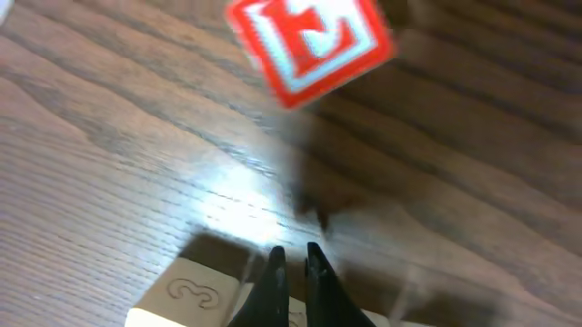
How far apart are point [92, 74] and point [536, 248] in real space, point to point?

Approximately 174 millimetres

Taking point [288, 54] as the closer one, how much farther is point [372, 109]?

Approximately 30 millimetres

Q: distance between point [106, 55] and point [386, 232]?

Approximately 122 millimetres

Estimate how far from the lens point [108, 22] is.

Approximately 104 millimetres

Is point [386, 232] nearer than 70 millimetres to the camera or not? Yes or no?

No

